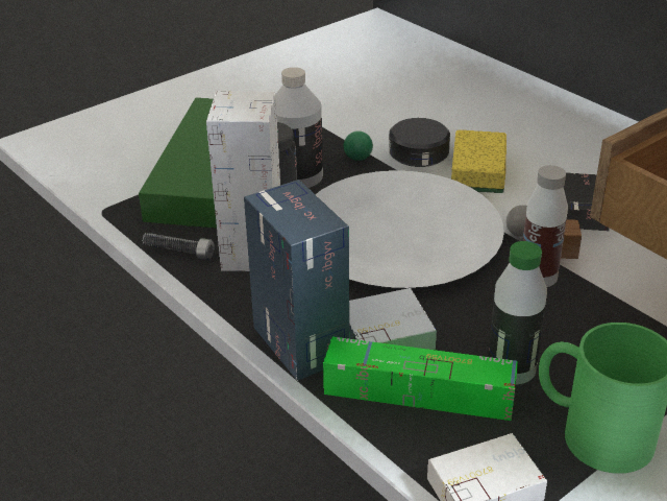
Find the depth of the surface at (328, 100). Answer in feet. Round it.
5 ft
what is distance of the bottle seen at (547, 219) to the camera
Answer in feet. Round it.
4 ft
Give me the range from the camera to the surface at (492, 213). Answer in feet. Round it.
4 ft
